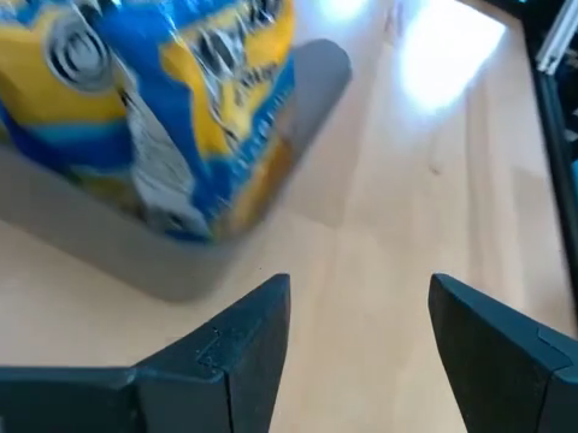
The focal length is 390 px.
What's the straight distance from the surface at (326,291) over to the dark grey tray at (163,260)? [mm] Straight line: 88 mm.
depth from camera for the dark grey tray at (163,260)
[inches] Looks like 7.9 in.
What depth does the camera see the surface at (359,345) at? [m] That's 0.206 m.
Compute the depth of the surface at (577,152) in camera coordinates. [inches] Roughly 24.2 in.
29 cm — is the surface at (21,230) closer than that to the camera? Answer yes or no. yes
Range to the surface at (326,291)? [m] 0.217 m or so.
